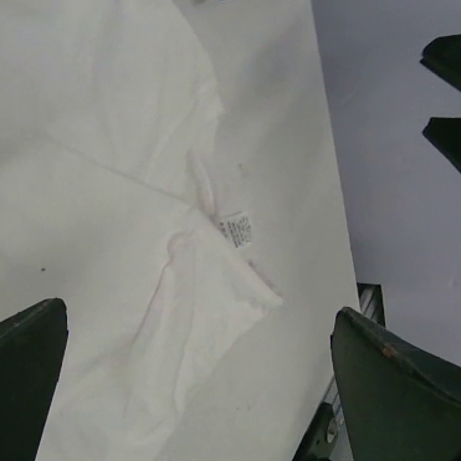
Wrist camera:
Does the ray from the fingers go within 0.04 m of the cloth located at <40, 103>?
nope
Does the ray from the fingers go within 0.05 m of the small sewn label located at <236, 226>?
nope
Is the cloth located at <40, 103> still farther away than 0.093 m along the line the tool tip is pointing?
yep
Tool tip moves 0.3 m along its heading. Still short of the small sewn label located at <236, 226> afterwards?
nope
